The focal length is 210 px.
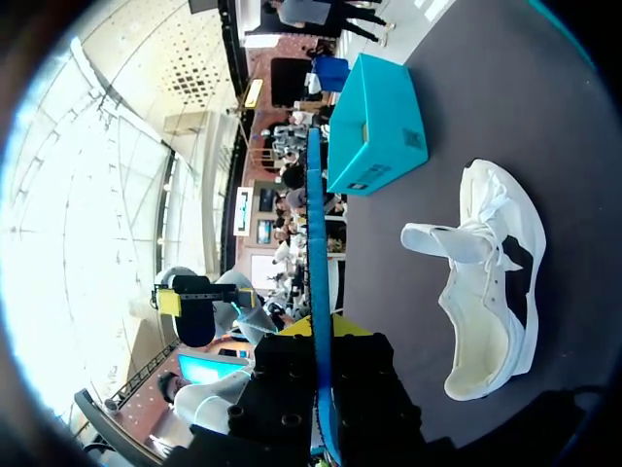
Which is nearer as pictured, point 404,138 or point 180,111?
point 404,138

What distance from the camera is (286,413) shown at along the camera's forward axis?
4.6 cm

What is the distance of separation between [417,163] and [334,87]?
9.789 feet

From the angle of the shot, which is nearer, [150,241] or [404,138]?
[404,138]

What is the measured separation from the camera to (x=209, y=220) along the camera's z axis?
19.269 feet

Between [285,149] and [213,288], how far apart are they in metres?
4.837

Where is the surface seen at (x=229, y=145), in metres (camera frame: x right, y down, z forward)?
(-3.342, -3.307, 6.131)

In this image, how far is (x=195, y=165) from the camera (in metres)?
5.099

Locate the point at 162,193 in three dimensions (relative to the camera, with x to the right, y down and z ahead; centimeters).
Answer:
(-457.9, -130.5, 435.3)

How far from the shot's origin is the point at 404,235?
18.5 centimetres

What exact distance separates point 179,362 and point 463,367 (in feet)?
5.541

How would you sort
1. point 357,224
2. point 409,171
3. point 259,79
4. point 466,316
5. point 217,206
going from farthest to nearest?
point 217,206, point 259,79, point 357,224, point 409,171, point 466,316

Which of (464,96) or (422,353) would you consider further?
(422,353)

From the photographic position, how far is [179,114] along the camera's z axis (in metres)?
4.337

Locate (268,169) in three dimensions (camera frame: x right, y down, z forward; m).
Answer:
(-1.923, -2.389, 6.585)

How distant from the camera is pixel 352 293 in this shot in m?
0.822

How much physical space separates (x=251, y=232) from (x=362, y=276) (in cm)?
645.7

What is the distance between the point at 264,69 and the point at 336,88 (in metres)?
4.623

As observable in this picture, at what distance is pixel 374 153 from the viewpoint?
0.371 meters

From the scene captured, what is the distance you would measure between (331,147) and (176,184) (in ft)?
19.959

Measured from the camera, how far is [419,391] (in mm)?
317

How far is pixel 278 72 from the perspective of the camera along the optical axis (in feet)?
15.778

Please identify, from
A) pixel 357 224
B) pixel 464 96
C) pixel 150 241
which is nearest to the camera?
pixel 464 96
